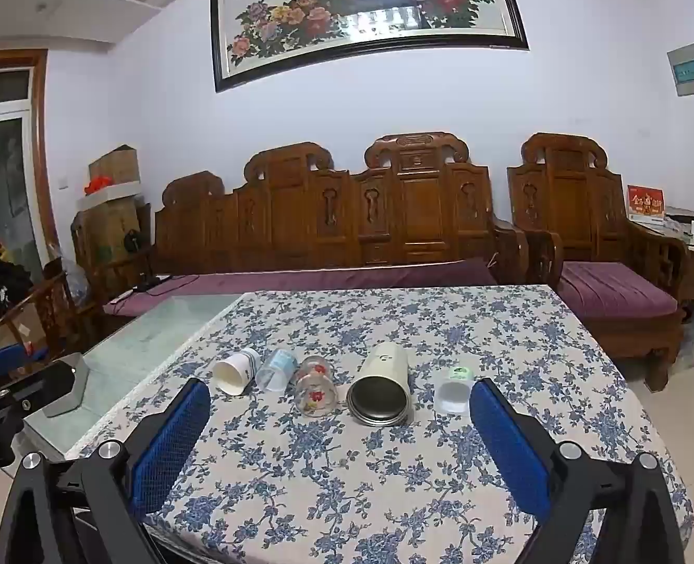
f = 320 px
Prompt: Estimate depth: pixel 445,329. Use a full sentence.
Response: Looking through the camera, pixel 445,329 is about 0.69 m away.

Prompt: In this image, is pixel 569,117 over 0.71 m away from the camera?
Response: Yep.

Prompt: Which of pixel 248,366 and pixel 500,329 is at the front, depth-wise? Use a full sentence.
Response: Between pixel 248,366 and pixel 500,329, the one more in the foreground is pixel 248,366.

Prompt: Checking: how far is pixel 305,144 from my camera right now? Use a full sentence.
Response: The z-distance from the camera to pixel 305,144 is 1.62 m.

